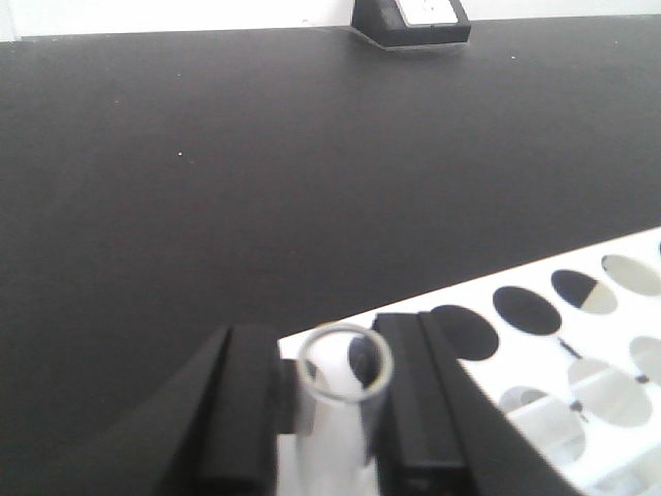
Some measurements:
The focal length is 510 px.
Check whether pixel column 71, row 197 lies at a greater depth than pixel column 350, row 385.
Yes
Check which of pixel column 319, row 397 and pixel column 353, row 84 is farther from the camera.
Pixel column 353, row 84
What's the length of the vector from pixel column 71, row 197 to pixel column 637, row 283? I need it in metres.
Around 0.329 m
